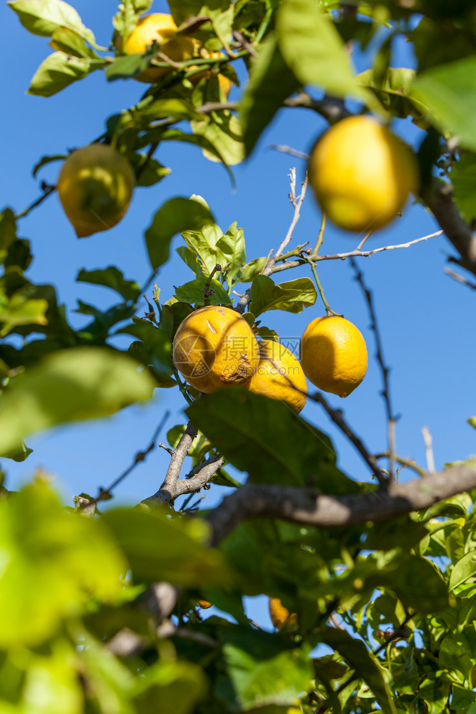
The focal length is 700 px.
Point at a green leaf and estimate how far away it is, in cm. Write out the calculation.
Pixel: (268, 440)
Edge pixels: (195, 403), (355, 487)
Size in the image = √((355 − 195)² + (487 − 403)²) = 181 px
Actual size ≈ 12.8 cm
Depth = focal length × actual size / size in the image = 700 × 12.8 / 181 = 49.5 cm
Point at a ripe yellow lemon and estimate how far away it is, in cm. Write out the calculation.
Pixel: (361, 174)
Edge pixels: (347, 118), (377, 228)
Size in the image = √((377 − 347)² + (228 − 118)²) = 114 px
Actual size ≈ 6.8 cm
Depth = focal length × actual size / size in the image = 700 × 6.8 / 114 = 41.8 cm
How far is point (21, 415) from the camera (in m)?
0.352
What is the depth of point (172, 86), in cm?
54.7
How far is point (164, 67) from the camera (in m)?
0.537
